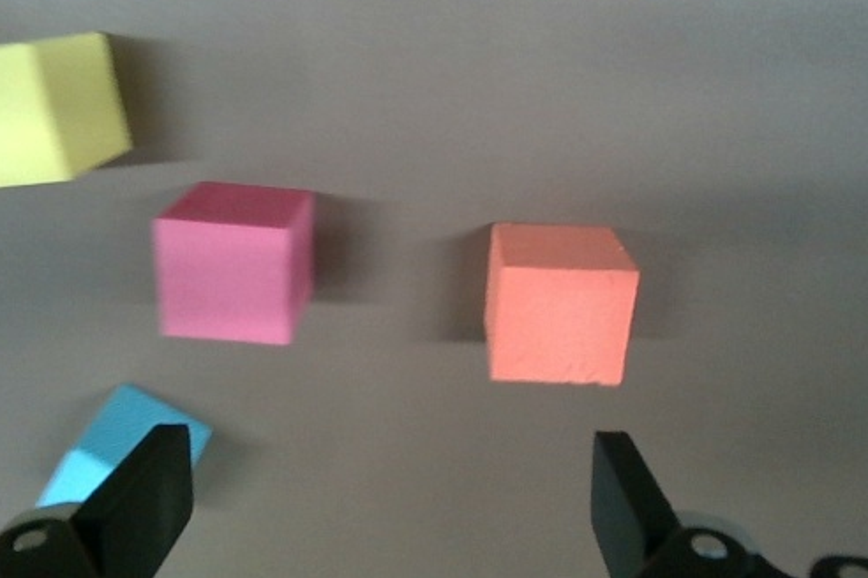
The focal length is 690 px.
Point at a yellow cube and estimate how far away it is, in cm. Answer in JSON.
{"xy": [9, 115], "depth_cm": 29.0}
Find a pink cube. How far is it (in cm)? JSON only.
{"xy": [231, 242], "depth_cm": 30.7}
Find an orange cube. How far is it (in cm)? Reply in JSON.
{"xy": [561, 288], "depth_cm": 30.8}
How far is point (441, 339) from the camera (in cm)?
38.5
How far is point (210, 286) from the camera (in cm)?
31.4
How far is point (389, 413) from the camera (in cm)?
40.2
